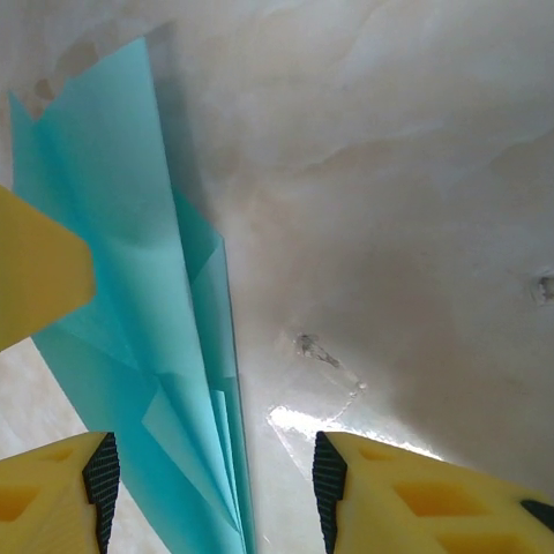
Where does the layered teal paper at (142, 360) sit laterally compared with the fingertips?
left: 2.4 centimeters
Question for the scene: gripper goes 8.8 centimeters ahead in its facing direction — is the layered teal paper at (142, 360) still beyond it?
no
